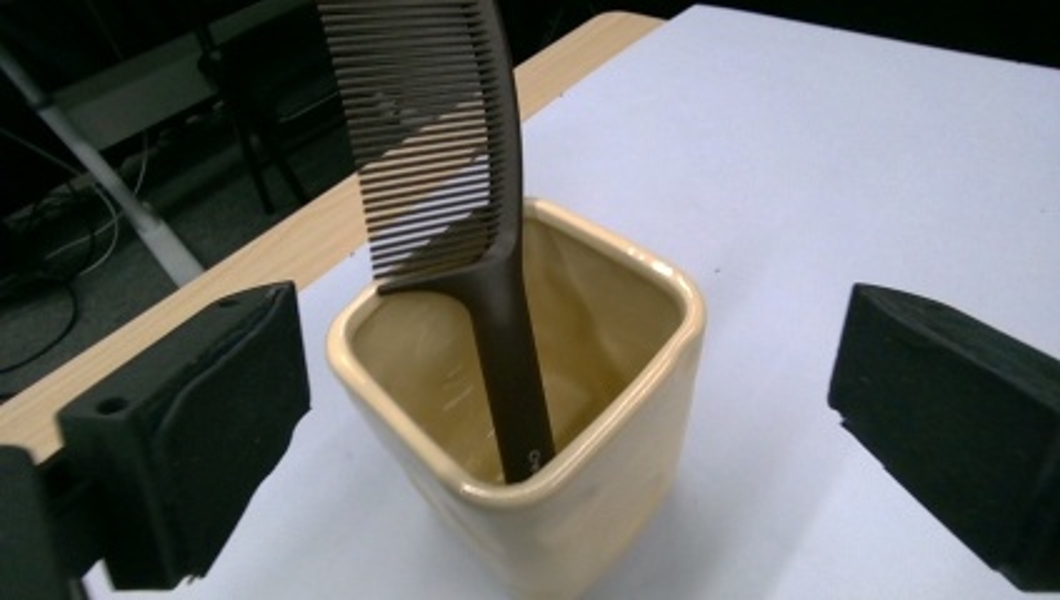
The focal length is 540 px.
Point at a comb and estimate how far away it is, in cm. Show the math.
Pixel: (421, 61)
Edge pixels: (371, 250), (521, 220)
Size in the image = sqrt((521 - 371)**2 + (250 - 220)**2) = 153 px
Physical size ~ 4.3 cm
Distance from the camera = focal length * physical size / size in the image = 540 * 4.3 / 153 = 15.2 cm
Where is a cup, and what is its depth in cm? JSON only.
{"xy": [551, 526], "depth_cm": 12.4}
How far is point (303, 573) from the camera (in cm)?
21.3
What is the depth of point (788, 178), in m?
0.329
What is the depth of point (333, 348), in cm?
14.4
